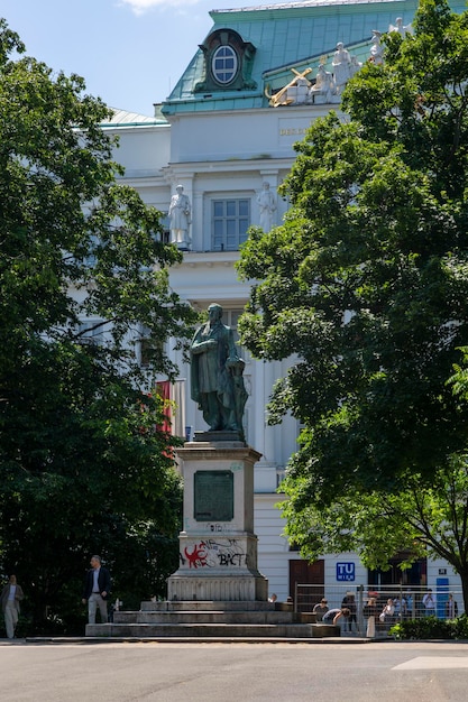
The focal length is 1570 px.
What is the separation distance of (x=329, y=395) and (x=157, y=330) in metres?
5.76

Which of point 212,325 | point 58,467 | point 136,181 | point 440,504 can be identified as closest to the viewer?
point 212,325

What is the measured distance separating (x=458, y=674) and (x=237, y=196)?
4765 cm

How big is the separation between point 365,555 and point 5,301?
14.7 m

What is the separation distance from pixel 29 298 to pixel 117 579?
767cm

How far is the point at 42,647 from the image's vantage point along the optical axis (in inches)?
895

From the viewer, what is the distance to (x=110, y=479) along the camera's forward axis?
112ft

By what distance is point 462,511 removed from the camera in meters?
41.2

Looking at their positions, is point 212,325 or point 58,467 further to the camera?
point 58,467

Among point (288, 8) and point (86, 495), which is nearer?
point (86, 495)

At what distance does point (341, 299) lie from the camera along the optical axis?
3431cm

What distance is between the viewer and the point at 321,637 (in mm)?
25266

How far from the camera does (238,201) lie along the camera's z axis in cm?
6206

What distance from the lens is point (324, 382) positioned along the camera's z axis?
1340 inches

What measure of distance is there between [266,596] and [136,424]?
7547 mm

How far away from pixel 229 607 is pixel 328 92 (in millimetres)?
36319

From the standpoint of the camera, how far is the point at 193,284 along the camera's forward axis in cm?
6150

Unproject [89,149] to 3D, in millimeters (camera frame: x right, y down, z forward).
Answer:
(-3533, -4916, 38375)

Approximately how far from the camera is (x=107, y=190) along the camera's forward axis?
3847 centimetres

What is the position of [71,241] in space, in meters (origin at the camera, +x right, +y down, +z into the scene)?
(-3.68, -2.48, 35.59)

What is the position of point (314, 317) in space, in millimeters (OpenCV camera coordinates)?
(1739, -712, 33844)

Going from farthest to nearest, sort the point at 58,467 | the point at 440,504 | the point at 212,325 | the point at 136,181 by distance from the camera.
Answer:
the point at 136,181 → the point at 440,504 → the point at 58,467 → the point at 212,325

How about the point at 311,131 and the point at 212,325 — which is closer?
the point at 212,325
